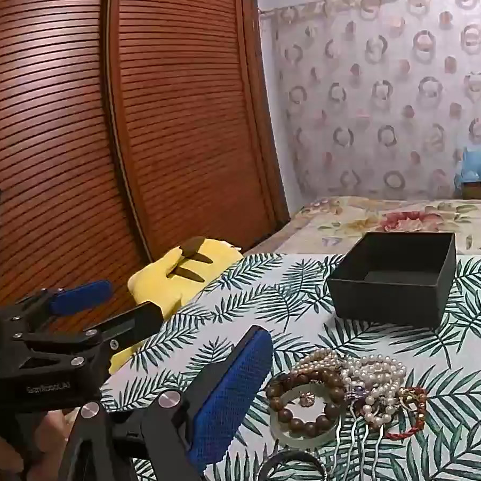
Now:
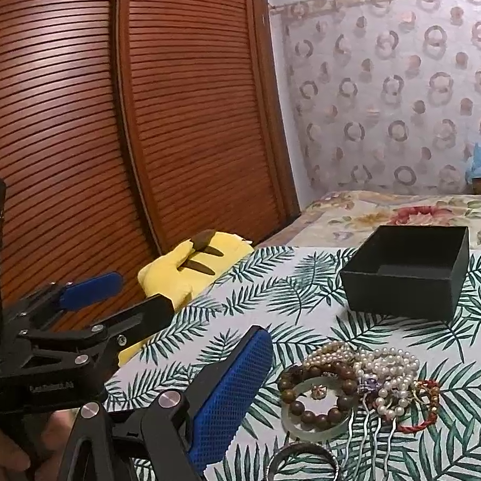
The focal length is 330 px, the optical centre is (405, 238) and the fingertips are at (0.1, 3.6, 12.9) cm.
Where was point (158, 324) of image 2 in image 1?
[148, 331]
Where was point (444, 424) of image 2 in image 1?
[431, 431]
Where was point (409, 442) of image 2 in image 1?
[397, 449]
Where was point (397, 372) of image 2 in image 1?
[384, 379]
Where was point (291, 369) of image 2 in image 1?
[279, 377]
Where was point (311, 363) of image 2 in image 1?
[298, 371]
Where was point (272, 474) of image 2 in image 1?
out of view
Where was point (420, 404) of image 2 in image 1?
[407, 411]
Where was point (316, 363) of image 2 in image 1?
[304, 371]
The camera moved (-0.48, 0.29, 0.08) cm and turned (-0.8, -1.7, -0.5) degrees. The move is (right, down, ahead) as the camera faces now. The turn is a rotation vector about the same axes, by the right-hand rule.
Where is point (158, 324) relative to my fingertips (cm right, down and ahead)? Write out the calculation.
In image 1: (148, 331)
Lens distortion: too large to triangulate
Depth by eye ~ 13.0 cm
Right of the camera ~ -12.8 cm
Down from the camera ~ 4.4 cm
From the fingertips = (right, down, depth) - fingertips = (-12.8, 4.4, 13.0) - (0.1, 3.6, 12.9) = (-12.9, 0.8, 0.1) cm
If I closed now, would that point be between the fingertips? no
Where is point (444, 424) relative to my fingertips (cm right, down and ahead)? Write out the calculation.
In image 1: (431, 431)
Lens distortion: too large to triangulate
Depth by eye ~ 23.3 cm
Right of the camera ~ 3.1 cm
Down from the camera ~ 14.9 cm
From the fingertips = (right, down, depth) - fingertips = (3.1, 14.9, 23.3) - (0.1, 3.6, 12.9) = (3.0, 11.3, 10.4) cm
If I closed now, would that point be between the fingertips? no
